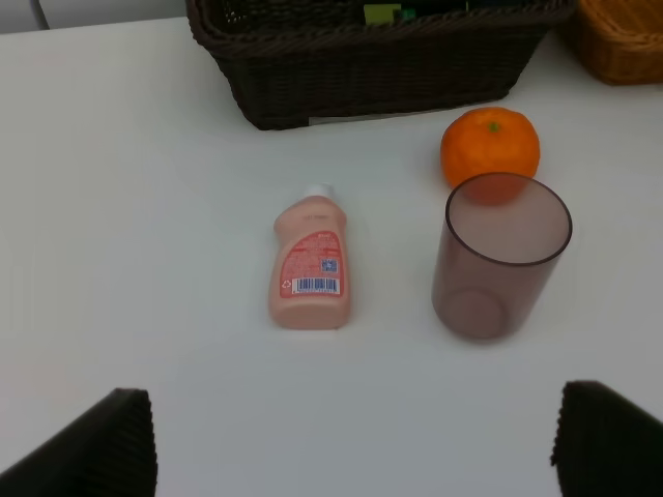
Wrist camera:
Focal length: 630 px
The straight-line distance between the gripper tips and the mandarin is 36.8 centimeters.
